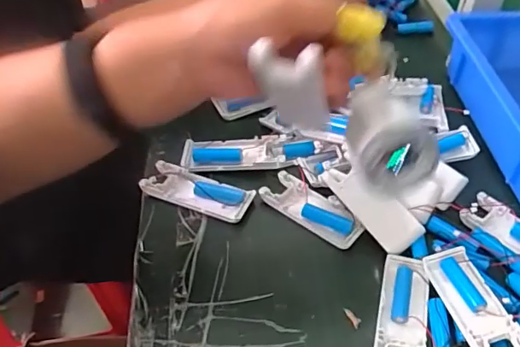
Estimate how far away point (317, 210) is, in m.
0.454
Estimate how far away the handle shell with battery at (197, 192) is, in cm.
47.2
